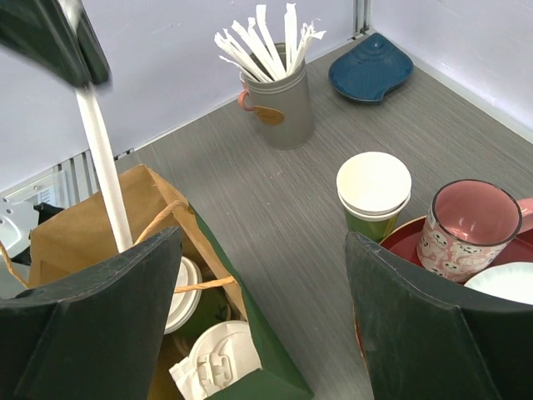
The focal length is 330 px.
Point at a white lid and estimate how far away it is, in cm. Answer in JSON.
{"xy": [372, 179], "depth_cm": 39.9}
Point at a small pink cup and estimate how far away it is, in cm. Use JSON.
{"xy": [475, 218], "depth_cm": 36.6}
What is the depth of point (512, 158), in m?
0.513
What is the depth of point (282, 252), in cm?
50.9
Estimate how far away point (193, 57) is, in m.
0.703
